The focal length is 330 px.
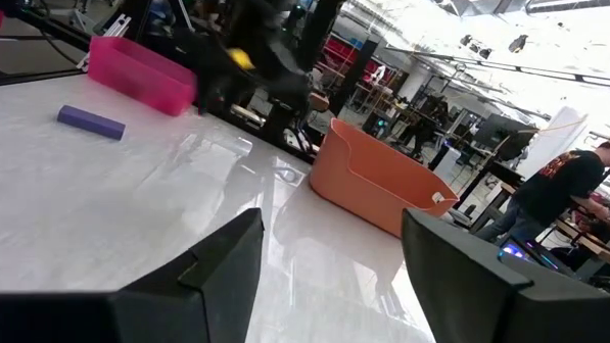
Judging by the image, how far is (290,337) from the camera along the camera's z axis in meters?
0.293

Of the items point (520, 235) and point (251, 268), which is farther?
point (520, 235)

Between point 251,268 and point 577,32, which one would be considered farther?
point 577,32

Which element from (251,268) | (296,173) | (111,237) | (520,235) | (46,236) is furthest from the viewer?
(520,235)

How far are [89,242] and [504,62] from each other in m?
5.115

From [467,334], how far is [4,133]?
1.430 ft

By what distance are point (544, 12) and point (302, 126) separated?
14.934 feet

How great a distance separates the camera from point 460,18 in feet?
14.410

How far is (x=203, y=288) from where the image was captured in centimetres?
5.9

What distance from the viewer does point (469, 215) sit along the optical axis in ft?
12.750

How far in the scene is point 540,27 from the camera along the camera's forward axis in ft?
13.658

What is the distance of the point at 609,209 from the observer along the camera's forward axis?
2864mm

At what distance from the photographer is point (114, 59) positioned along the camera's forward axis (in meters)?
0.563

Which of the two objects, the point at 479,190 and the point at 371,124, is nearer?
the point at 479,190

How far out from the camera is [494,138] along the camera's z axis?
3.665 meters

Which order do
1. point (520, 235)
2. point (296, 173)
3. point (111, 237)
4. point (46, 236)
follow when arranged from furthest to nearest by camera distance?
point (520, 235) > point (296, 173) > point (111, 237) > point (46, 236)

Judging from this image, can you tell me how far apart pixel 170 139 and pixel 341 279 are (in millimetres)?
328

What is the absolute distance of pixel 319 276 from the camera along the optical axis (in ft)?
1.304

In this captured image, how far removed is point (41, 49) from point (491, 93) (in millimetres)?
4914

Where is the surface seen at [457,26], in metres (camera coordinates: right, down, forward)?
(1.986, -1.903, 4.413)

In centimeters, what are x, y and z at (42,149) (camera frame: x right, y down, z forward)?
(-27.6, -2.3, 33.7)

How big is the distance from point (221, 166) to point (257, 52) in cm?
20.5

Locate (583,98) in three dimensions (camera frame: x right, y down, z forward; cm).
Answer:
(326.8, -85.7, 401.0)
